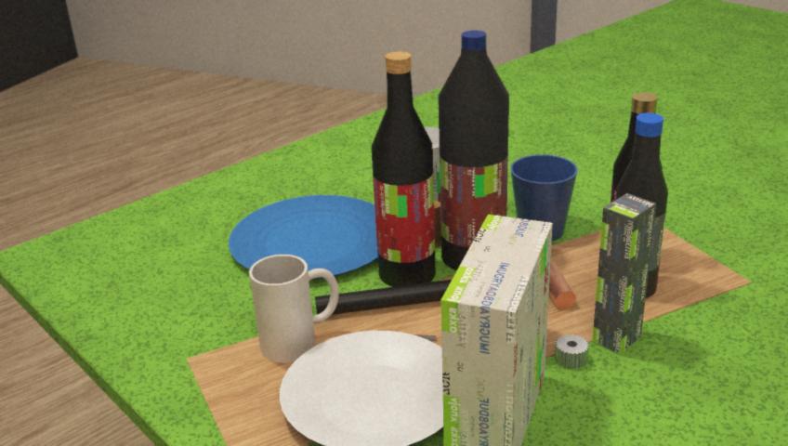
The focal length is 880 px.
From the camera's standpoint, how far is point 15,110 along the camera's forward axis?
3893mm

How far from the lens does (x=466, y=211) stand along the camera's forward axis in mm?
1127

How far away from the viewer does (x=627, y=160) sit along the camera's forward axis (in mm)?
1096

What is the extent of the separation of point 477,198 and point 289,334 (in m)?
0.296

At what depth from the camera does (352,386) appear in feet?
3.194

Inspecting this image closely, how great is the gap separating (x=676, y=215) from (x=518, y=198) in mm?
251

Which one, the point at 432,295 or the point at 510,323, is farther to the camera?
the point at 432,295

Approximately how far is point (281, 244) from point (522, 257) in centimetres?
50.7

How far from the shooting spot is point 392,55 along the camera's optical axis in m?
1.036

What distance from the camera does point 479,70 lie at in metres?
1.056

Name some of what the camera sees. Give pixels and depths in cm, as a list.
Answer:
- bottle (471, 148): 108.2 cm
- cup (544, 195): 118.6 cm

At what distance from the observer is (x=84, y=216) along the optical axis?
2.991 m

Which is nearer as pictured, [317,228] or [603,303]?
[603,303]

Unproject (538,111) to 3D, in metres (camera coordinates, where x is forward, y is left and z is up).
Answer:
(1.652, -0.270, 0.209)

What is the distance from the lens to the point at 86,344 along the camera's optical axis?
1.071 metres

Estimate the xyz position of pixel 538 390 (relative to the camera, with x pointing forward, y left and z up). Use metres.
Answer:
(0.950, -0.155, -0.180)

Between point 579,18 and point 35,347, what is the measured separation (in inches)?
87.93

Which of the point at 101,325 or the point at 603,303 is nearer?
the point at 603,303
